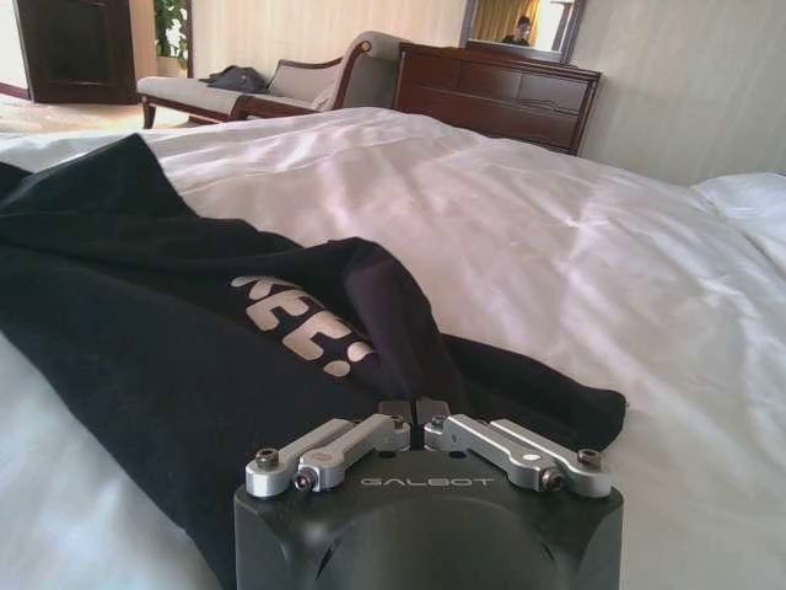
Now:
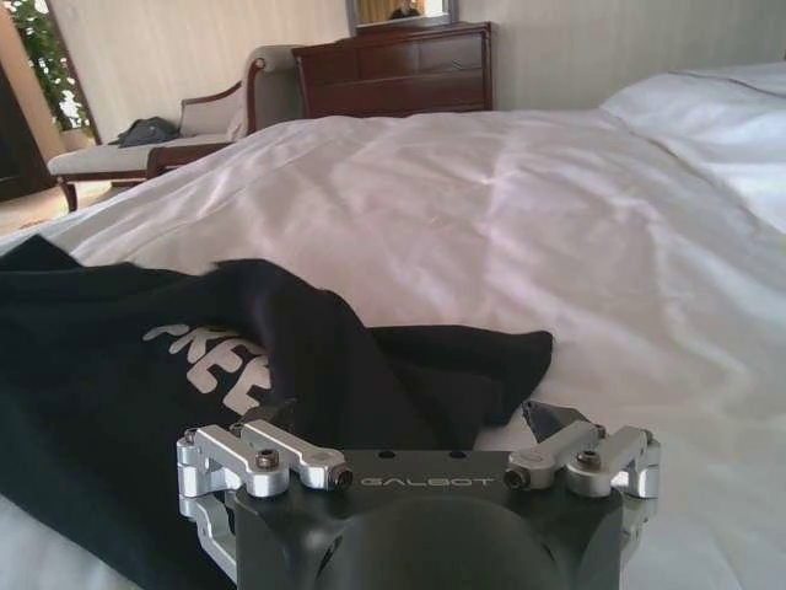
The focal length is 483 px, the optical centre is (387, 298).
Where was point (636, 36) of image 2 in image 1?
[742, 130]
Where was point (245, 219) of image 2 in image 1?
[324, 185]
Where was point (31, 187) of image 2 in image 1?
[117, 98]
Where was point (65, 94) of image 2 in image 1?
[174, 22]
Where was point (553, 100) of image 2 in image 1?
[637, 167]
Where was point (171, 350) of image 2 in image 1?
[232, 289]
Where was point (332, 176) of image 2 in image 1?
[416, 171]
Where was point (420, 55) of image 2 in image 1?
[521, 85]
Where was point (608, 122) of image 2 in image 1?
[700, 204]
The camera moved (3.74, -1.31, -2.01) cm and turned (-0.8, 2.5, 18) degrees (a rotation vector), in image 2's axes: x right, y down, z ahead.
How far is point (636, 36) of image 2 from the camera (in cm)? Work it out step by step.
Match in image 1: (742, 130)
Lens distortion: small
With the camera's turn undone = (742, 130) rotated by (0.8, -2.5, -18) degrees = (645, 31)
Disparity in x = 645 − 636 = 9 px, too small to triangulate
Estimated depth ≈ 273.3 cm
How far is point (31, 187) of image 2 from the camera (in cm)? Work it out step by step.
Match in image 1: (117, 98)
Lens distortion: small
With the camera's turn undone = (117, 98) rotated by (0.8, -2.5, -18) degrees = (36, 184)
Disparity in x = 36 − 31 = 5 px, too small to triangulate
Estimated depth ≈ 424.2 cm
